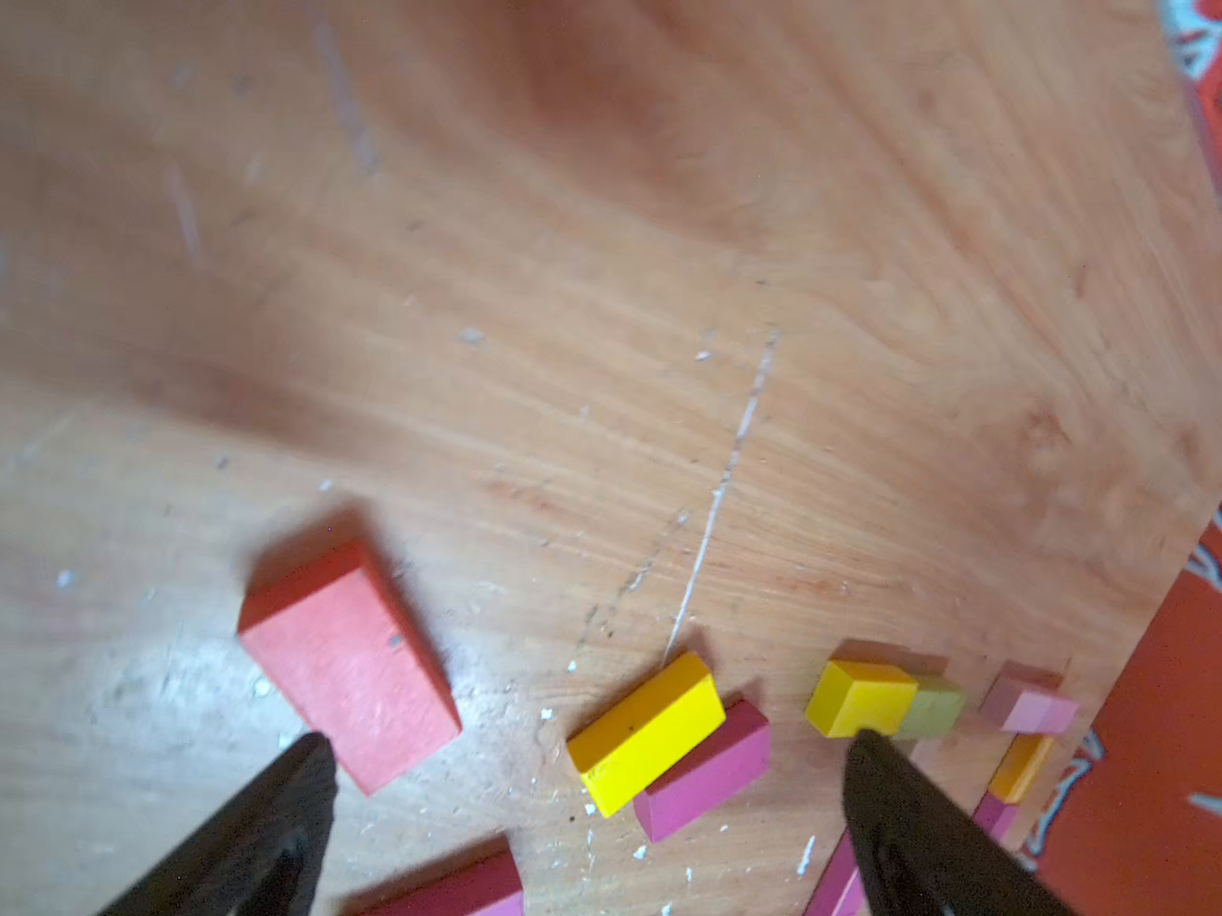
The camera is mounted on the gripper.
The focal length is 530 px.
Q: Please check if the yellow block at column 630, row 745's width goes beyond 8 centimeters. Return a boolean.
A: False
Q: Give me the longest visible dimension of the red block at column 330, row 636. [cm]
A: About 6.1 centimeters, I think.
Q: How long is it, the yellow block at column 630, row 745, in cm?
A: My estimate is 5.6 centimeters.
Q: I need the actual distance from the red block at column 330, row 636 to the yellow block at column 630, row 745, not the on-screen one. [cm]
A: About 11.0 centimeters, straight-line.
